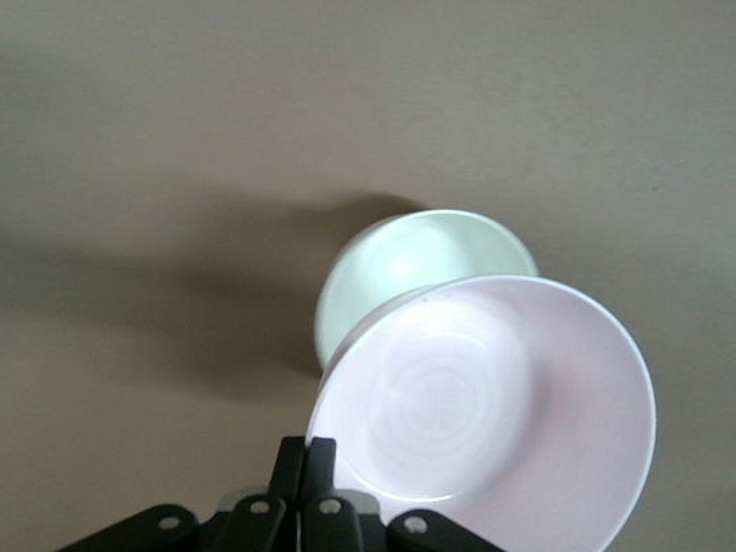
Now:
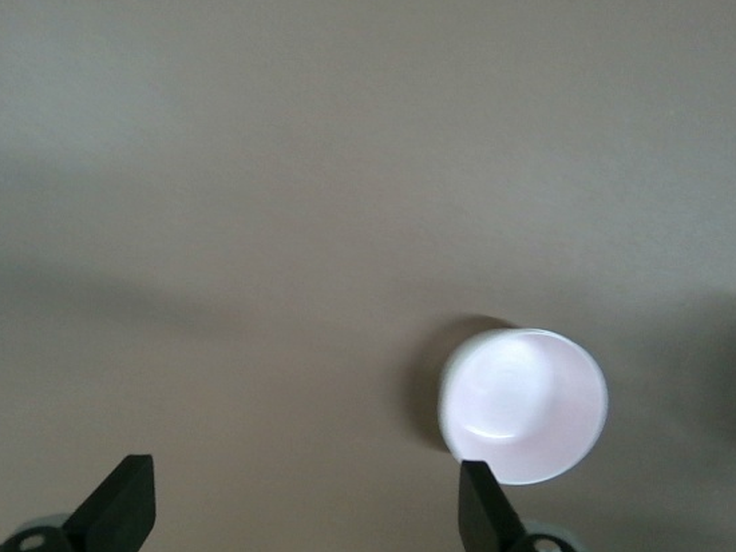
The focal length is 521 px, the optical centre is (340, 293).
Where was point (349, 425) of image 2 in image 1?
[189, 347]
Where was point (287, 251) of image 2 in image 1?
[70, 69]
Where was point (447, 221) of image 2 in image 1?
[336, 36]
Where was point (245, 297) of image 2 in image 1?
[5, 144]
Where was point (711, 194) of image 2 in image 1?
[717, 27]
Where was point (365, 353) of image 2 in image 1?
[209, 242]
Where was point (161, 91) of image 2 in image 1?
out of view
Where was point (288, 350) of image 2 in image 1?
[86, 235]
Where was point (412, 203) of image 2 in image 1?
[280, 0]
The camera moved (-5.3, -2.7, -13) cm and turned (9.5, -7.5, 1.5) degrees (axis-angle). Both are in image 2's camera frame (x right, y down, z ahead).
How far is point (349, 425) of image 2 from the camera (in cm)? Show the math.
Match in image 1: (189, 347)
Lens distortion: small
Corrected for the turn = (189, 347) rotated by (-9.5, 7.5, -1.5) degrees = (260, 437)
Parallax in x = 260 - 349 = -89 px
Pixels from centre = 260 - 340 = -80 px
Depth = (focal length * move right - pixels from centre * move ahead) / parallax = (521 * (-5.3) - (-80) * (-13)) / (-89) = (-2761.3 - 1040) / (-89) = -3801.3 / (-89) = 42.7 cm
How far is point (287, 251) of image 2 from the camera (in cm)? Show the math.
Match in image 1: (70, 69)
Lens distortion: small
Corrected for the turn = (70, 69) rotated by (-9.5, 7.5, -1.5) degrees = (159, 180)
Parallax in x = 159 - 287 = -128 px
Pixels from centre = 159 - 340 = -181 px
Depth = (focal length * move right - pixels from centre * move ahead) / parallax = (521 * (-5.3) - (-181) * (-13)) / (-128) = (-2761.3 - 2353) / (-128) = -5114.3 / (-128) = 40.0 cm
